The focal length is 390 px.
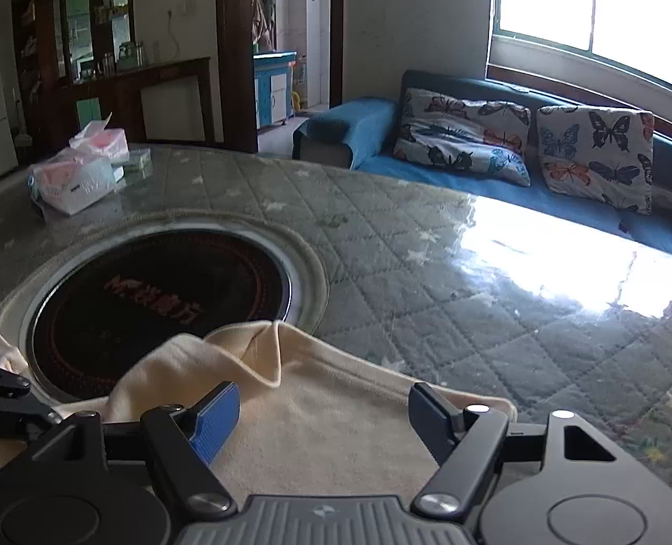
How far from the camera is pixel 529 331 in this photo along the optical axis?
272 mm

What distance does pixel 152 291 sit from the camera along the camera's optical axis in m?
0.310

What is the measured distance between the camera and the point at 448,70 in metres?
1.745

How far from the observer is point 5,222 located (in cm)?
43.5

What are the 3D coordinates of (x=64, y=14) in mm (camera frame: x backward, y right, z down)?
(-2582, -2715, -2716)

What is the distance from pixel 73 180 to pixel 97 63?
2.503 meters

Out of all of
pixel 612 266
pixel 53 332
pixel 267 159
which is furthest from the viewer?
pixel 267 159

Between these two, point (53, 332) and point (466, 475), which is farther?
point (53, 332)

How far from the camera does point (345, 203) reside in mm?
446

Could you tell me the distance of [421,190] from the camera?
490 millimetres

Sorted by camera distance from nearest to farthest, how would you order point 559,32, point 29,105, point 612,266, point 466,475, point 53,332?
point 466,475
point 53,332
point 612,266
point 559,32
point 29,105

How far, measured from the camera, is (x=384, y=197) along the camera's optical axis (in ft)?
1.532

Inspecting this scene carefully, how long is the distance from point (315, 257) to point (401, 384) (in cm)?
16.2

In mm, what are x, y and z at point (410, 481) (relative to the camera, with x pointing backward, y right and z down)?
(-170, 38, 102)

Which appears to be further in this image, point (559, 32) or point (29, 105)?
point (29, 105)

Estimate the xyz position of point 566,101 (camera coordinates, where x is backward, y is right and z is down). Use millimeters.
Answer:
(-1559, 1145, -865)

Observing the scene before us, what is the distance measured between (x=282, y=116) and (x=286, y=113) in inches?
3.46

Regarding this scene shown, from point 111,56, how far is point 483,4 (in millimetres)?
2342

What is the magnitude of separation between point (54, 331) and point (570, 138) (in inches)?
74.01

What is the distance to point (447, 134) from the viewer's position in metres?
1.581

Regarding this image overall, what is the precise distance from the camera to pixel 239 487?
0.167 meters

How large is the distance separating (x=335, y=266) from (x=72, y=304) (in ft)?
0.792
